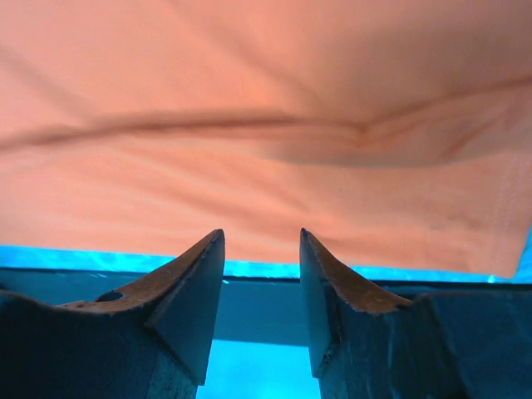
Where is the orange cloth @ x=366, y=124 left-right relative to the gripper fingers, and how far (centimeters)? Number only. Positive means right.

+5.2

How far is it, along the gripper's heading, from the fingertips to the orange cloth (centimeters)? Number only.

5.1

